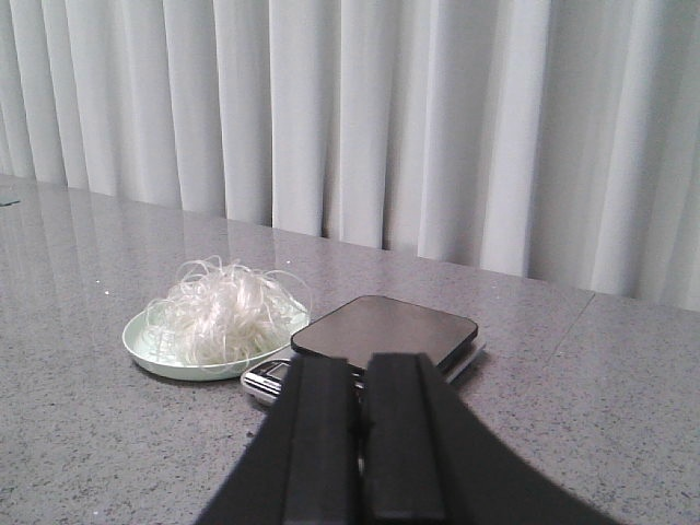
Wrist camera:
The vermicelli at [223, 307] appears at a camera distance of 19.6 inches.
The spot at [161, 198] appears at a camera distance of 46.7 inches.
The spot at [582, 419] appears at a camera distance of 17.1 inches.
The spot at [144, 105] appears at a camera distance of 44.3 inches.
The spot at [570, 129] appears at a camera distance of 27.8 inches.
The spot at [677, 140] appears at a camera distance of 25.0 inches.
